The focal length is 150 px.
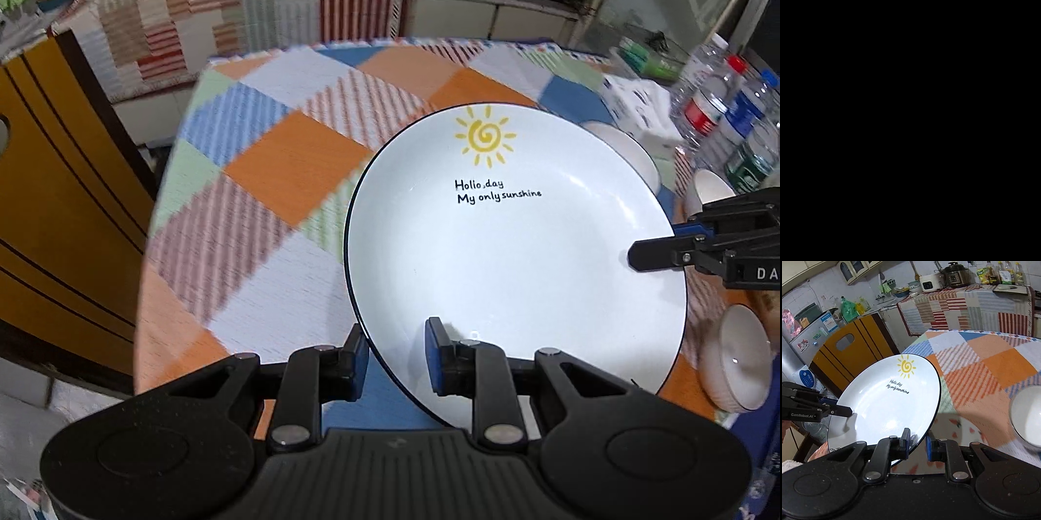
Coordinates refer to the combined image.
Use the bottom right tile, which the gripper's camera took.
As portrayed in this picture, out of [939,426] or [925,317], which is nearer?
[939,426]

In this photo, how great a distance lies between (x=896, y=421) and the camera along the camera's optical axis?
0.185 meters

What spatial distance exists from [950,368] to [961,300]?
0.998 meters

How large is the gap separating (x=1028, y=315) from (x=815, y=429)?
2286mm

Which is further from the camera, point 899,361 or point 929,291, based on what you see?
point 929,291

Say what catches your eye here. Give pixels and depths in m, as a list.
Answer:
- plate [888,404]: 0.209 m
- worktop [1008,365]: 0.334 m
- white bowl [1040,418]: 0.199 m

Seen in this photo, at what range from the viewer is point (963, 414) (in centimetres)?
29.9

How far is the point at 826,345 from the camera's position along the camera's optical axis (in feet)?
1.830

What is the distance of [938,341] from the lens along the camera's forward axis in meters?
0.541

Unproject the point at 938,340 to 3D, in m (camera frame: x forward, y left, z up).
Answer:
(0.550, -0.103, 0.195)

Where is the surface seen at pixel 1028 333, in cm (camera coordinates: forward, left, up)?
(85.4, -92.1, 47.3)

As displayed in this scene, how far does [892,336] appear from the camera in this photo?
197.0cm

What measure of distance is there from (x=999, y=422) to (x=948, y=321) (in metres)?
1.293

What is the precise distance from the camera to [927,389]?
6.96 inches

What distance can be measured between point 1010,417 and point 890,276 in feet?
7.410

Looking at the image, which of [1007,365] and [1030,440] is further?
[1007,365]

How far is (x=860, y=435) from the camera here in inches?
7.65

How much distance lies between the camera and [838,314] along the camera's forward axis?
191.8 cm
